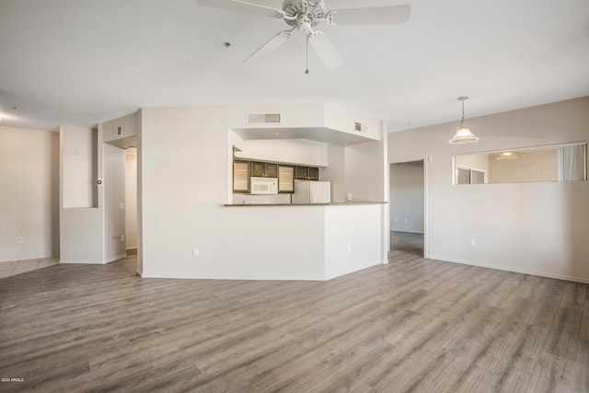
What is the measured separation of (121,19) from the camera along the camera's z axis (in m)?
2.13

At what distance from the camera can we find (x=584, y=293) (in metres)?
3.45

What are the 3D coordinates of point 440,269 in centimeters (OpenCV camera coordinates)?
(259, 129, 463)

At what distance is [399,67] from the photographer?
9.66 feet

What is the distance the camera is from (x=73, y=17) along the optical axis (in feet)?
6.96

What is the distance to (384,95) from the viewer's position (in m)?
3.76

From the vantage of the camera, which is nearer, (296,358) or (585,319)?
(296,358)

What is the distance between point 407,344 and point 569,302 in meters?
2.50

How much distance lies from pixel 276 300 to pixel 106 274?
3135 millimetres

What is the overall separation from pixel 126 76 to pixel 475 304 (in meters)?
4.98

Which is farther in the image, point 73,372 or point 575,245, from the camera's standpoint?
point 575,245

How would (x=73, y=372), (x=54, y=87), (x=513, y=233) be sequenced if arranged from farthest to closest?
(x=513, y=233)
(x=54, y=87)
(x=73, y=372)

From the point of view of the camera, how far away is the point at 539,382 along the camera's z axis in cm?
181

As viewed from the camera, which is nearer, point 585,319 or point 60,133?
point 585,319

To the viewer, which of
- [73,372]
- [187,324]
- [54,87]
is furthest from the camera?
[54,87]

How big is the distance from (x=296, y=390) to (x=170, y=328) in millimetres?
1485

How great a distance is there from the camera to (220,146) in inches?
163

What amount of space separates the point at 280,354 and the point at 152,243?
303cm

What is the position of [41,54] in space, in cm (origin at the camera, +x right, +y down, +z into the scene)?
(-256, -144, 264)

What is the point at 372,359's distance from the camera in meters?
2.05

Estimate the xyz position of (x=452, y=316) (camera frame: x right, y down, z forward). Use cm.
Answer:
(169, 128, 279)

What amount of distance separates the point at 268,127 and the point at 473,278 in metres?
4.02

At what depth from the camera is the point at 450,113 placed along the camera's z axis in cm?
462
